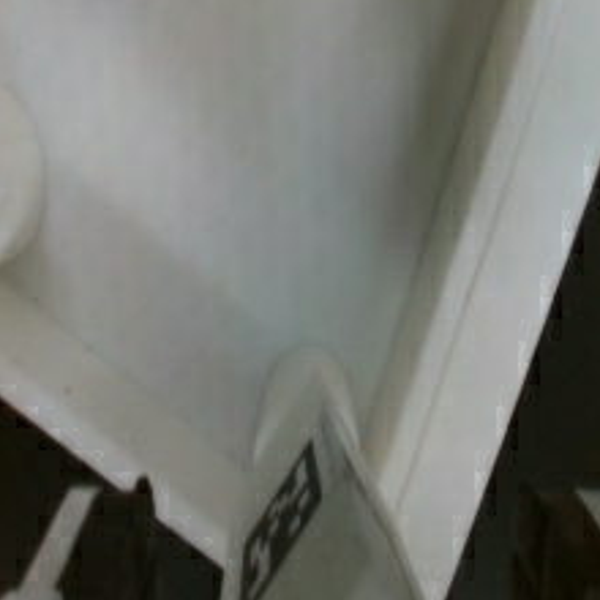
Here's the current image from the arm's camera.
- Checking: how far is point column 355, row 320 from my camera right now (centimeters)? Leave out the unit.
= 14.8
- For this image, determine the depth of point column 323, row 309. [centimeters] Leave out the unit.
= 14.8
- What is the distance between the camera and point column 486, row 426 (centimeters)? Leave out the unit.
= 12.3
- Does the gap between the lens and point column 173, row 345 exceed 30 cm?
= no
- What is the depth value of point column 576, row 522 (centimeters)? Leave out the unit.
= 7.4
- How far is point column 355, row 320 away from point column 208, row 91 (centimeters)? Leave out the unit.
= 6.5
